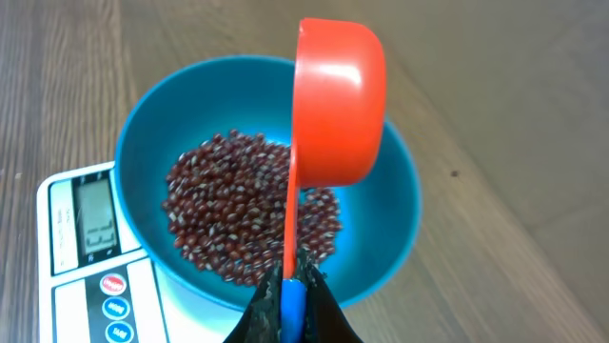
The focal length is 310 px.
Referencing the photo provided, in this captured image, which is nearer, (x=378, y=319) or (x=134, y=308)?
(x=134, y=308)

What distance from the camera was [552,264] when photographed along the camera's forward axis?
1.078ft

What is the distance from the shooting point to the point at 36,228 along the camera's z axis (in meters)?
0.208

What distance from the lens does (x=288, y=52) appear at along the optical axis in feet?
1.320

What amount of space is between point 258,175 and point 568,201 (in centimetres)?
31.2

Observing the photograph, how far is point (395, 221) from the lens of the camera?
0.611 ft

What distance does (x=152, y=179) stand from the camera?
18.4cm

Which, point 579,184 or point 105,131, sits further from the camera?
point 579,184

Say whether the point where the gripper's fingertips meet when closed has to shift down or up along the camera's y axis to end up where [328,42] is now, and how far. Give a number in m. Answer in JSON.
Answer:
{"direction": "up", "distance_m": 0.076}

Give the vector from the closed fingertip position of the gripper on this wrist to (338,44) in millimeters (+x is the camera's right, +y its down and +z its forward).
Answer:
(12, -75, 3)

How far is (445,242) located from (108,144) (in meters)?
0.321

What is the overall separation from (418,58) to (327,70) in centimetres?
40.8

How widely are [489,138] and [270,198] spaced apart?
11.62 inches

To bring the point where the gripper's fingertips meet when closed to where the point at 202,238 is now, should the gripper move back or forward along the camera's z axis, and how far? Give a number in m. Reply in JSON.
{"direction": "forward", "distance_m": 0.095}

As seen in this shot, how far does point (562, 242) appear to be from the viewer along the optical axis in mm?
319

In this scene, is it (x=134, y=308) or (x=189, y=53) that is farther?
(x=189, y=53)

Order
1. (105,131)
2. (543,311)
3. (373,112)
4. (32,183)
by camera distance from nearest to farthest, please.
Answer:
(373,112) < (32,183) < (105,131) < (543,311)

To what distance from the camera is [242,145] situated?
239mm

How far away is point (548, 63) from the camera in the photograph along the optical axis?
306 mm

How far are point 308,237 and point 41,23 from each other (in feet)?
1.133

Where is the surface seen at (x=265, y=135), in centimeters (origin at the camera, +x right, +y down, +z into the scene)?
(-3.0, -2.8, 25.2)

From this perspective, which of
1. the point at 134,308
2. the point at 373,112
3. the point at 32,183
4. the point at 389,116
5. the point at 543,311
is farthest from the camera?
the point at 389,116

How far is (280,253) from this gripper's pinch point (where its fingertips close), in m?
0.111

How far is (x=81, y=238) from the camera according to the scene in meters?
0.198

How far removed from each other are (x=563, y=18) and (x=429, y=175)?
0.191 metres

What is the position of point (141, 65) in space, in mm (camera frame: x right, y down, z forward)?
(-166, -108, 318)

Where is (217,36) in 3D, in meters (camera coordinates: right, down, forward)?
(-0.104, -0.164, 0.379)
